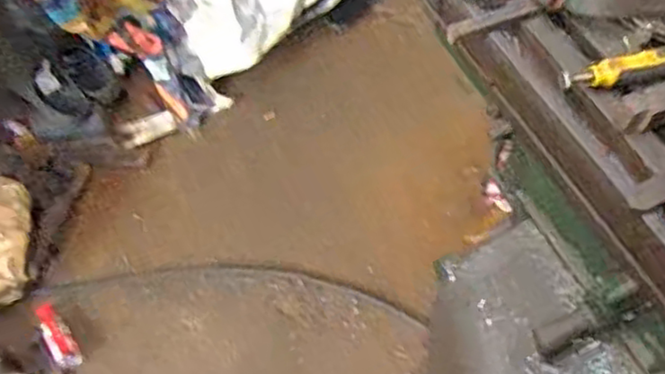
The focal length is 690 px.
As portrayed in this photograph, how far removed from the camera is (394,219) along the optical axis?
157.6 centimetres

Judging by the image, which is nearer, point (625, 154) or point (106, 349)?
point (625, 154)

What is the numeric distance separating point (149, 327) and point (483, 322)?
102.4 cm

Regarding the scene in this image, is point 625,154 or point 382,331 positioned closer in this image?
point 625,154

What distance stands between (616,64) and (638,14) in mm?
77

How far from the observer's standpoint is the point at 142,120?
166.6cm

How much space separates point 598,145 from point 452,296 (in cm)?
22.1

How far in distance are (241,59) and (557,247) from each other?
3.734 feet

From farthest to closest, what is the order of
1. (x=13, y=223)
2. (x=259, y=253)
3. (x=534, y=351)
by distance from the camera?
(x=259, y=253)
(x=13, y=223)
(x=534, y=351)

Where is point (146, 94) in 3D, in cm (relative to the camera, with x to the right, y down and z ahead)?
(-44.7, -22.4, 166.8)

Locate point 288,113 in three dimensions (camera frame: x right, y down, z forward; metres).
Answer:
(-0.107, -0.183, 1.703)

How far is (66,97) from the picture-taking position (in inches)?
64.13

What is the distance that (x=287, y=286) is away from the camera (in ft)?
5.078

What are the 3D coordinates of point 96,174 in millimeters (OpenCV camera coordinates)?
(-559, -32, 1661)

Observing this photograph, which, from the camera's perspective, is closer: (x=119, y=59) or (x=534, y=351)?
(x=534, y=351)

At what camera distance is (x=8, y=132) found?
64.64 inches

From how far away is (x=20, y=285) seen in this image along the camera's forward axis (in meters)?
1.417

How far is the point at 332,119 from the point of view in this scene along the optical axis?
66.50 inches

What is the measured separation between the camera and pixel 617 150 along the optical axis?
23.84 inches

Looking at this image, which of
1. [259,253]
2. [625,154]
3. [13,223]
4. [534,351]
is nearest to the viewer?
[625,154]

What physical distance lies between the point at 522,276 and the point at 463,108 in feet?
3.166

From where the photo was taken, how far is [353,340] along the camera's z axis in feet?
4.944

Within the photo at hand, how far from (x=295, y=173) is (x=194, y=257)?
299 mm
